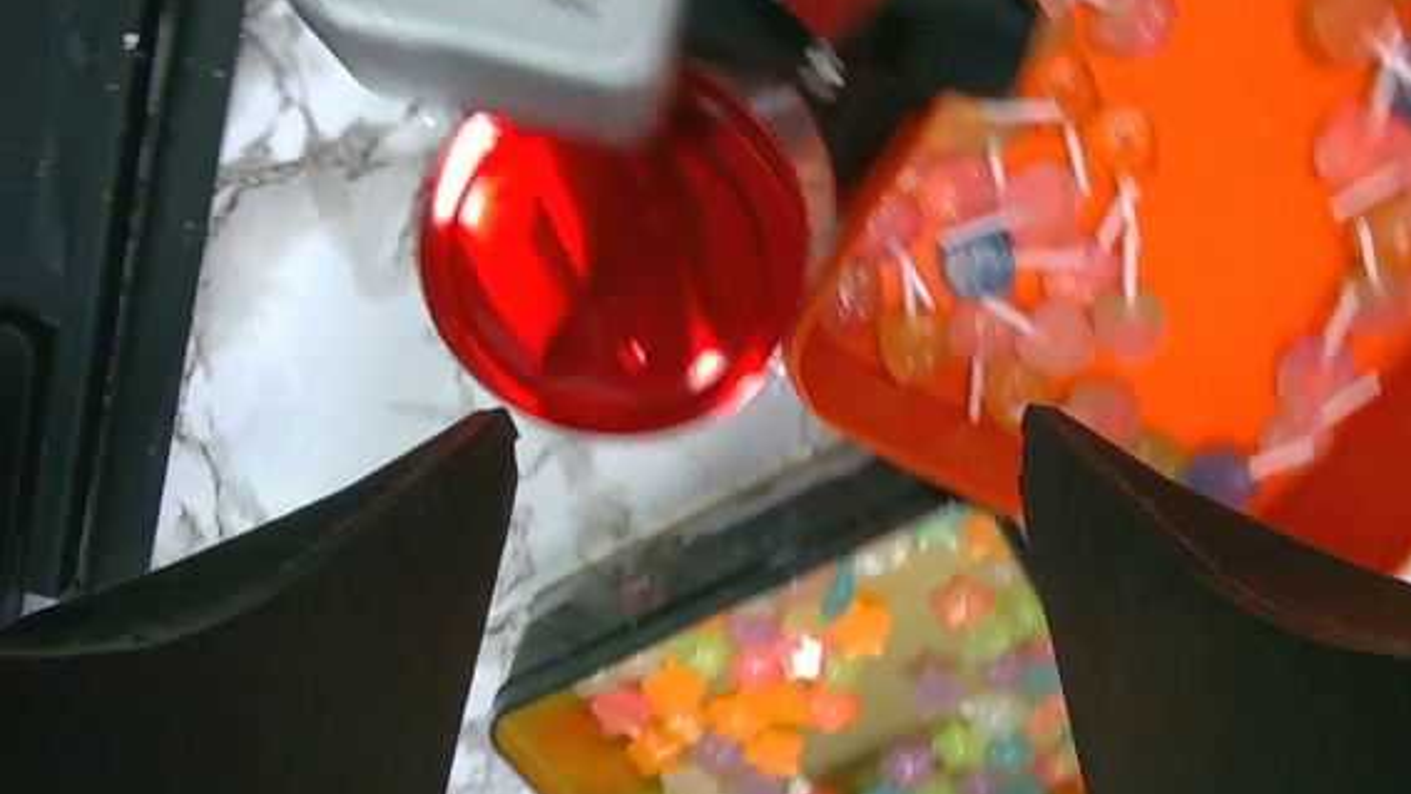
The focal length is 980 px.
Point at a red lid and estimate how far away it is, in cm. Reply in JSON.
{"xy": [615, 289], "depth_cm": 15.2}
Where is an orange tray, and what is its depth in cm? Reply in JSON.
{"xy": [1248, 252], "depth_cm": 28.7}
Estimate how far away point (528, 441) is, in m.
0.316
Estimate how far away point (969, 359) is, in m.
0.298
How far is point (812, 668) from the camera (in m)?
0.339
